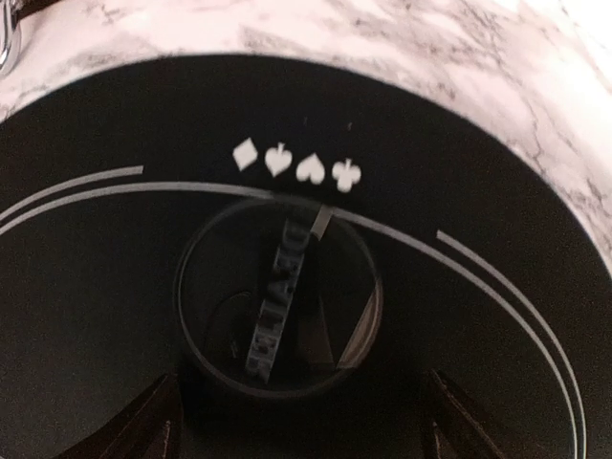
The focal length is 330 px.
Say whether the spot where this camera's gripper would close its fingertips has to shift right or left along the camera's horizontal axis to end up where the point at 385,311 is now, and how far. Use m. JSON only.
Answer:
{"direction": "right", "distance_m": 0.026}

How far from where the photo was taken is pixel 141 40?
0.359 feet

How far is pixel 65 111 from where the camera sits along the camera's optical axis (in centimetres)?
10.4

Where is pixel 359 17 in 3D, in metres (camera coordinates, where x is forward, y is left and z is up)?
(0.113, -0.024, 0.084)

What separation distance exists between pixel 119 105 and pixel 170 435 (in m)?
0.11

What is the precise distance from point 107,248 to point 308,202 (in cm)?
6.9

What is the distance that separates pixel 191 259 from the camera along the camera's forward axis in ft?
0.33

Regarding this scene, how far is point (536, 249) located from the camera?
10.4 cm

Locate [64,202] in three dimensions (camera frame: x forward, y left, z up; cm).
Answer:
(10.0, 8.5, 0.9)

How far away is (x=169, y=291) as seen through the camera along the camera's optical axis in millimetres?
98

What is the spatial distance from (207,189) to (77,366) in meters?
0.08

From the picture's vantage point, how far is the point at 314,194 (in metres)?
0.10

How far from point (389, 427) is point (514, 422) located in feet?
0.18

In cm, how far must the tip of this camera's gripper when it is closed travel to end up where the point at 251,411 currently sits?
1.8

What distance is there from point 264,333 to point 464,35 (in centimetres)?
14.3

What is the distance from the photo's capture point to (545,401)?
97 mm

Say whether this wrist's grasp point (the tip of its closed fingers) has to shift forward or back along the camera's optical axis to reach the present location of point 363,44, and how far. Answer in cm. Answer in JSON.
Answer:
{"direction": "forward", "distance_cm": 1.8}

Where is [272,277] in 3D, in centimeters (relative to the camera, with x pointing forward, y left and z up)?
(9.9, 0.8, -1.5)

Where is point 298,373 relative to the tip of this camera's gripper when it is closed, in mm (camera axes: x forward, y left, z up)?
(3, 1, 6)

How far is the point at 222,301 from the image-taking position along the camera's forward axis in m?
0.10

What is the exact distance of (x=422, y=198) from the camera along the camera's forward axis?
0.10m

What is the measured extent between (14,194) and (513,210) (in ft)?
0.64
